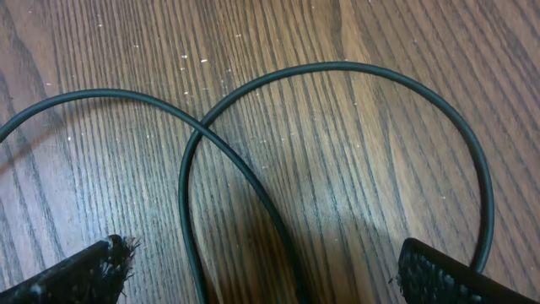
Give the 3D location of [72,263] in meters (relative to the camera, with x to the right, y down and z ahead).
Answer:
(-0.051, 0.029, 0.071)

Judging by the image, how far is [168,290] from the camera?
0.425ft

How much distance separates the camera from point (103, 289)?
79mm

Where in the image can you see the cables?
(338, 65)

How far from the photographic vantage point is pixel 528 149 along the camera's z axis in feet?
0.445

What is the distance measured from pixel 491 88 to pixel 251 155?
12.9 centimetres

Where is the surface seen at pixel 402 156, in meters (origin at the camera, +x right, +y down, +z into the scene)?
(0.067, 0.003, 0.136)

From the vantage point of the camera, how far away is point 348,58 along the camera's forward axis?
14.4 centimetres

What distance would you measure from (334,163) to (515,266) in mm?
97

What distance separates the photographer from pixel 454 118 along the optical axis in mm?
137

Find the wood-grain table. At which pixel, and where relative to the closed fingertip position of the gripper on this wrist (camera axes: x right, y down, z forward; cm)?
(338,169), offset (3.6, -2.5, 4.1)

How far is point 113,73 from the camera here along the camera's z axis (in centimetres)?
14.6

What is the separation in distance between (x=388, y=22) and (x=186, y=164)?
0.428ft

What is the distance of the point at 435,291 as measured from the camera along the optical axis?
3.05 inches

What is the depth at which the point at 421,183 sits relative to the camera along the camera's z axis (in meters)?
0.134

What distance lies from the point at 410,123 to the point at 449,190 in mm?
37
